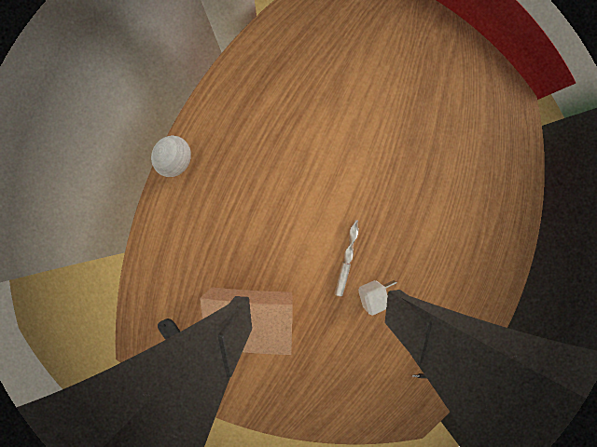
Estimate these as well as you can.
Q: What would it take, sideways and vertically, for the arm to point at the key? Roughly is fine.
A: 0.16 m to the left, 0.07 m down
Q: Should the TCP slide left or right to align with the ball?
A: left
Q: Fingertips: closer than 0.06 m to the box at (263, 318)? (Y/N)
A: N
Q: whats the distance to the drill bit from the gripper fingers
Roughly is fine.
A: approx. 0.09 m
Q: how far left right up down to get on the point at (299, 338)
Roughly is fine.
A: 0.01 m to the left, 0.07 m down
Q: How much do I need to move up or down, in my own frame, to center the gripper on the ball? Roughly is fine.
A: 0.10 m up
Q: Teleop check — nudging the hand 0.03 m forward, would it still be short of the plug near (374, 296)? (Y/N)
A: Y
